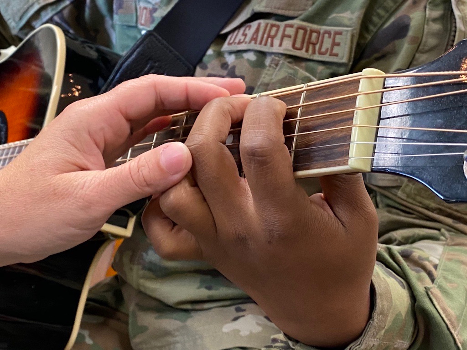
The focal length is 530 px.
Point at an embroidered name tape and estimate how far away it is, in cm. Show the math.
Pixel: (293, 40)
Edges: (229, 35), (351, 44)
Size in pixels = √((351 - 229)² + (44 - 35)²) = 122 px
Actual size ≈ 10.7 cm
Depth = focal length · actual size / size in pixels = 530 · 10.7 / 122 = 46.5 cm
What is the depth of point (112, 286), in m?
0.564
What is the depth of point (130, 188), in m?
0.330
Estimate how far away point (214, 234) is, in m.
0.336
